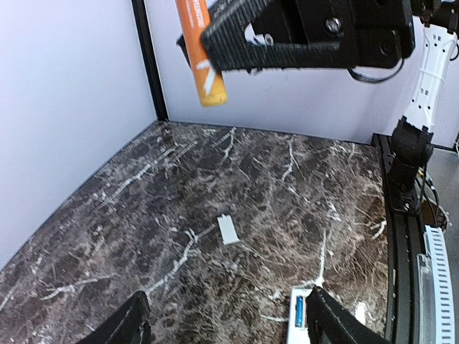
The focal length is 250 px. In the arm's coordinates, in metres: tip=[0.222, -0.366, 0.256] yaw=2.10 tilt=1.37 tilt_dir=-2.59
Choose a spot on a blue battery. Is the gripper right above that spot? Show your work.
Blue battery: at (298, 317)
Spot straight below the gripper: below the image
Gap right in the image ~ 0.025 m
Gap up in the image ~ -0.013 m (measured parallel to the ground, though from here the point appears above the landing spot)
Image right, in the arm's axes = (cos(yaw), sin(yaw)) = (cos(2.10), sin(2.10)) = (-0.505, 0.863)
Image up, in the arm's axes = (-sin(yaw), cos(yaw)) = (-0.863, -0.505)
Move = gap right * image right + gap up * image up = 0.025 * (-0.505, 0.863) + (-0.013) * (-0.863, -0.505) = (-0.001, 0.028) m
New position = tip + move = (0.222, -0.366) + (-0.001, 0.028) = (0.221, -0.338) m
Distance to move = sqrt((-0.001)**2 + 0.028**2) = 0.028 m
Lined up (within 0.02 m)? 0.028 >= 0.02, so no
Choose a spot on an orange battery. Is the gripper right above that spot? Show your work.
Orange battery: at (193, 12)
Spot straight below the gripper: below the image
Gap right in the image ~ -0.001 m
Gap up in the image ~ 0.044 m
Image right, in the arm's axes = (cos(yaw), sin(yaw)) = (cos(2.10), sin(2.10)) = (-0.505, 0.863)
Image up, in the arm's axes = (-sin(yaw), cos(yaw)) = (-0.863, -0.505)
Move = gap right * image right + gap up * image up = -0.001 * (-0.505, 0.863) + 0.044 * (-0.863, -0.505) = (-0.037, -0.023) m
New position = tip + move = (0.222, -0.366) + (-0.037, -0.023) = (0.185, -0.389) m
Distance to move = sqrt((-0.037)**2 + (-0.023)**2) = 0.044 m
Lined up (within 0.02 m)? 0.044 >= 0.02, so no
